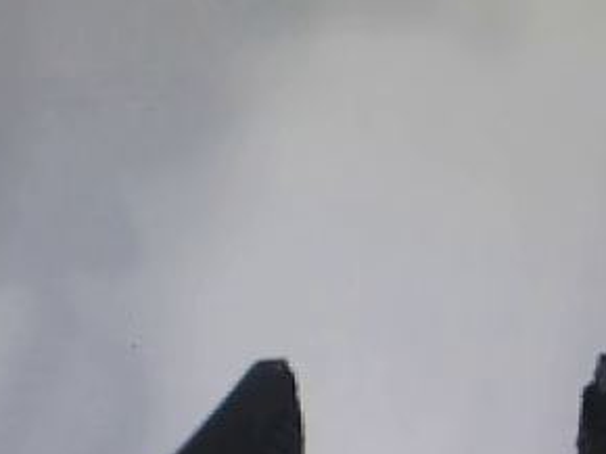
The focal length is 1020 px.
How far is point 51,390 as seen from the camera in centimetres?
30.4

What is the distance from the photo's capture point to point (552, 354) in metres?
0.304

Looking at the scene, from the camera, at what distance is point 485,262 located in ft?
0.993

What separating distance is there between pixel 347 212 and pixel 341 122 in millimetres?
26

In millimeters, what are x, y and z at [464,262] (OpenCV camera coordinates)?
(48, 11, 303)

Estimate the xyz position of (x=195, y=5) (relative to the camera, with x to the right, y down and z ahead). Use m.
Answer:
(-0.031, -0.064, 0.300)

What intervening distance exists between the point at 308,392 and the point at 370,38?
0.344 ft

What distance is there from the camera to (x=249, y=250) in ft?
0.991

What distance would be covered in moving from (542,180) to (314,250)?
0.071 metres

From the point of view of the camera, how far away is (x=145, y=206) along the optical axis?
0.990 ft

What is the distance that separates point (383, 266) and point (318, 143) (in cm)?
4.1

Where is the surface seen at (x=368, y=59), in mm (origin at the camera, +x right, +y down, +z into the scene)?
(19, -49, 300)

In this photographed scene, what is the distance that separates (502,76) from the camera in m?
0.300

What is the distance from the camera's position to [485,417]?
0.305m

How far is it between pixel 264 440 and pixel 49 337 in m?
0.215

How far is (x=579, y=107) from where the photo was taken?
30.1 centimetres

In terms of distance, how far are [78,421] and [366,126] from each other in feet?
0.381

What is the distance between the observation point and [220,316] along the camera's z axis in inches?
11.92
